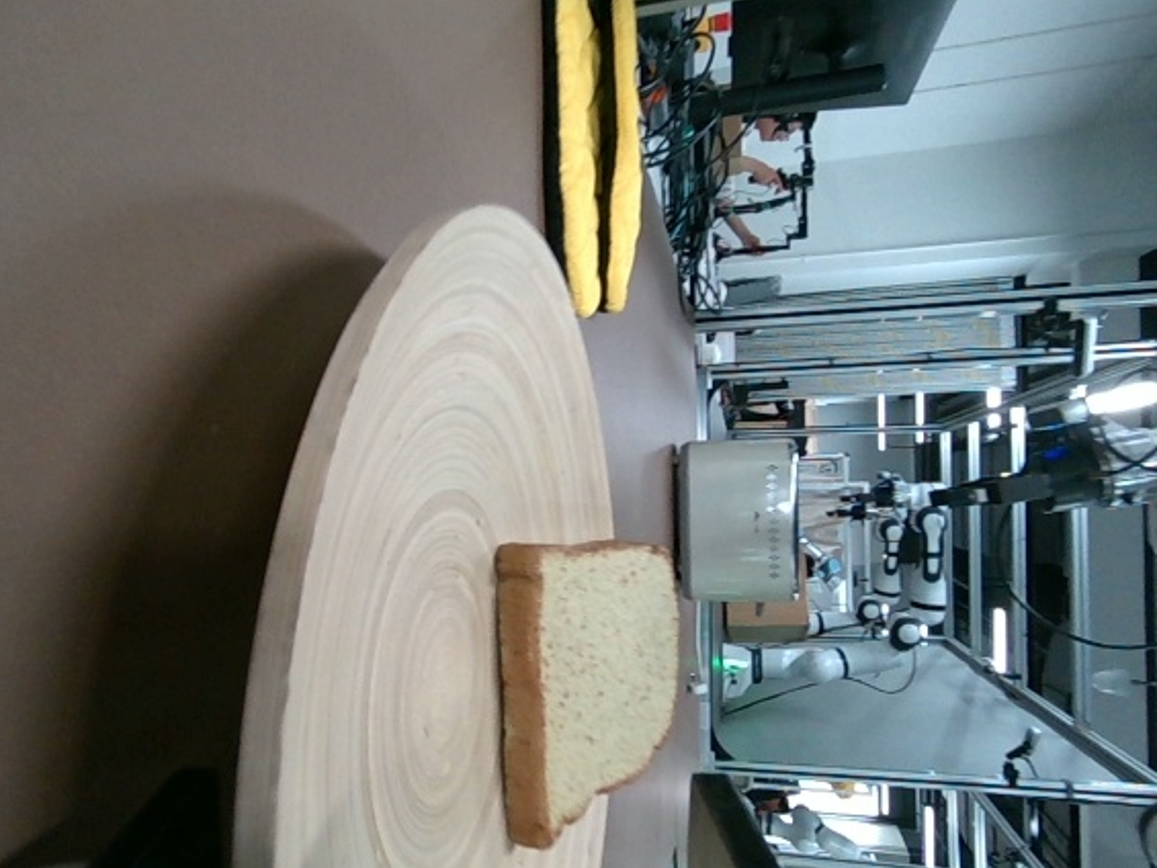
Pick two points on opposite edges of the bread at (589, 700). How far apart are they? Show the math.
Actual size ≈ 10.7 cm
Opposite edges: (585, 543), (592, 799)
Size in the image = sqrt((592 - 585)^2 + (799 - 543)^2) = 256 px
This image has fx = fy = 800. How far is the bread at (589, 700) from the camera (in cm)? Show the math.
Depth = focal length * actual size / size in the image = 800 * 10.7 / 256 = 33.4 cm
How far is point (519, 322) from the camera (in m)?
0.278
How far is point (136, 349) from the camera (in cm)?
14.6
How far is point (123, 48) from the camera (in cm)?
14.5
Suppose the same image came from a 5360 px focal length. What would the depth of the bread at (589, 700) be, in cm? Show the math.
Depth = focal length * actual size / size in the image = 5360 * 10.7 / 256 = 224.0 cm
